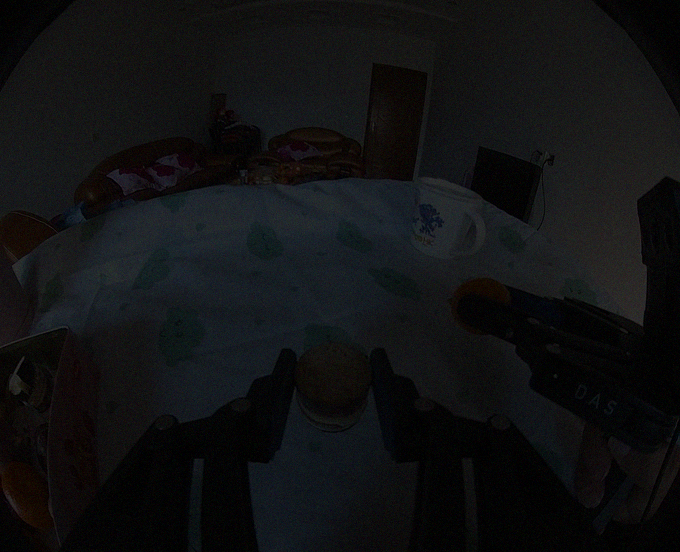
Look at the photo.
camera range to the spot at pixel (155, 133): 2234 millimetres
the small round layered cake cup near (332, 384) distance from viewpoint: 103 millimetres
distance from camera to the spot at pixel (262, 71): 2969 millimetres
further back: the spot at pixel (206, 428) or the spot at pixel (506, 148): the spot at pixel (506, 148)
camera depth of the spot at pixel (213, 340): 189 millimetres
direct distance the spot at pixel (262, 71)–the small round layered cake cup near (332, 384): 4722 millimetres
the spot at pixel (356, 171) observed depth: 3065 millimetres
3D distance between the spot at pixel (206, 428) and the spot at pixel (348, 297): 194 millimetres
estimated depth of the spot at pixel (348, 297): 250 millimetres
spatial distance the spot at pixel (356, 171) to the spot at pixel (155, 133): 2685 millimetres
